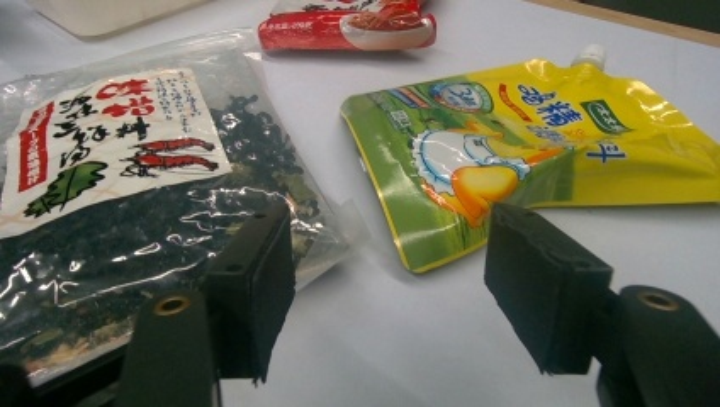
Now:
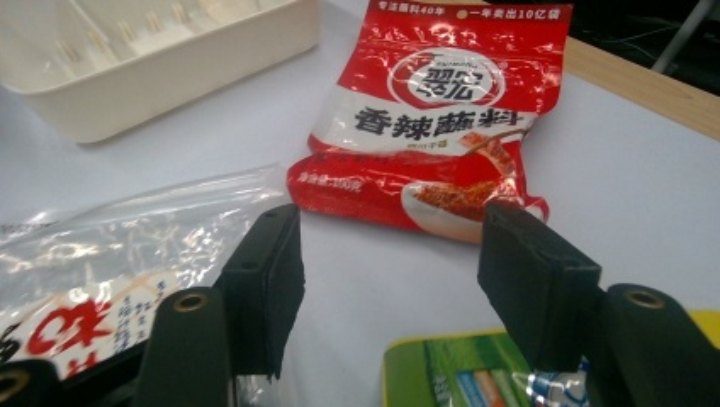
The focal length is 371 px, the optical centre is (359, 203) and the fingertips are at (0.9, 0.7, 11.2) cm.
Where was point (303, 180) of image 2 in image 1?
[270, 27]
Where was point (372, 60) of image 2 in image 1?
out of view
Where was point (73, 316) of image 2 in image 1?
[123, 85]
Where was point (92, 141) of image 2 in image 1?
[96, 34]
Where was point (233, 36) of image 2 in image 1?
out of view
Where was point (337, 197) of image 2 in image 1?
[295, 36]
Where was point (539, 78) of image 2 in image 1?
out of view
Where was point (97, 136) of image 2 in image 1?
[100, 29]
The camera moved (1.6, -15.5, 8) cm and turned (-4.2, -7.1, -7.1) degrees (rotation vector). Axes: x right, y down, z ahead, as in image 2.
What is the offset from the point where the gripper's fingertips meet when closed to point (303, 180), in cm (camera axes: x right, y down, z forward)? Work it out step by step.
In image 1: (270, 27)
Lens distortion: small
Corrected for the turn = (270, 27) rotated by (4.2, 7.1, 7.1) degrees = (339, -11)
Parallax in y = -11 − 180 = -191 px
Pixels from centre = -11 − 203 = -214 px
Depth = (focal length × move down − pixels from centre × move ahead) ÷ parallax = (371 × (-15.5) − (-214) × 8) ÷ (-191) = (-5750.5 − (-1712)) ÷ (-191) = -4038.5 ÷ (-191) = 21.1 cm
Right of the camera = (x − centre x) × depth ÷ focal length = (303 − 359) × 21.1 ÷ 371 = -3.2 cm
Down from the camera = (y − centre y) × depth ÷ focal length = (180 − 203) × 21.1 ÷ 371 = -1.3 cm
From the fingertips = (right, down, depth) − fingertips = (-3.2, -1.3, 21.1) − (0.9, 0.7, 11.2) = (-4.1, -2.0, 9.9) cm
If I closed now, would that point be between the fingertips? no
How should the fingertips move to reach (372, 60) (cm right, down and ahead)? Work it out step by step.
In image 1: out of view, so can't triangulate
Depth ≈ 28.3 cm
Right of the camera = (x − centre x) × depth ÷ focal length = (372 − 359) × 28.3 ÷ 371 = 1.0 cm
Down from the camera = (y − centre y) × depth ÷ focal length = (60 − 203) × 28.3 ÷ 371 = -10.9 cm
From the fingertips = (right, down, depth) − fingertips = (1.0, -10.9, 28.3) − (0.9, 0.7, 11.2) = (0.1, -11.6, 17.1) cm
If I closed now, would that point be between the fingertips? no
